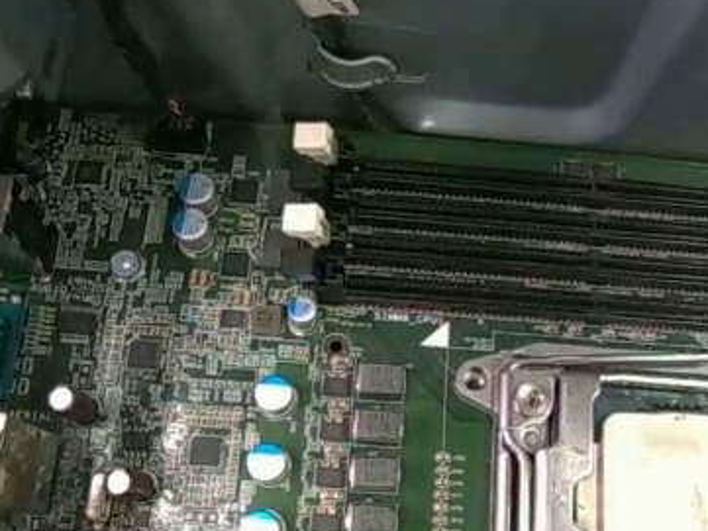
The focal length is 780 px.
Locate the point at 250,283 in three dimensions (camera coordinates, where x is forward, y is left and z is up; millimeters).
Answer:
(188, 24, -5)

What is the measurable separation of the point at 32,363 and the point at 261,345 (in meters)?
0.051

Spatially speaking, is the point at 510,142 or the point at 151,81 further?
the point at 510,142

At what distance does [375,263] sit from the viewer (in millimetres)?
187

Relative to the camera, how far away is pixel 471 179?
0.636 ft

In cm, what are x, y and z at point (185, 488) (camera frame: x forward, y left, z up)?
(17.0, 3.7, -4.9)

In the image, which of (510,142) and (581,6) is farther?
(510,142)

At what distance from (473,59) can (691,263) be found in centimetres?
7.3

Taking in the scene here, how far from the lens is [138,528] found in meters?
0.167

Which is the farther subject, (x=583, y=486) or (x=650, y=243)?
(x=650, y=243)

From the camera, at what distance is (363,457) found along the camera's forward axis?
16.7 centimetres

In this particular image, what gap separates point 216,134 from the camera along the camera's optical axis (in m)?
0.203

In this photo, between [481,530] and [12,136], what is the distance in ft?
0.481

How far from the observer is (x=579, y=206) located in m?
0.191

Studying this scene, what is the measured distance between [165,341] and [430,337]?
6.1cm

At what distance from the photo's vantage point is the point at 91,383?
18.0cm

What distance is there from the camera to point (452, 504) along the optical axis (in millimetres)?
168
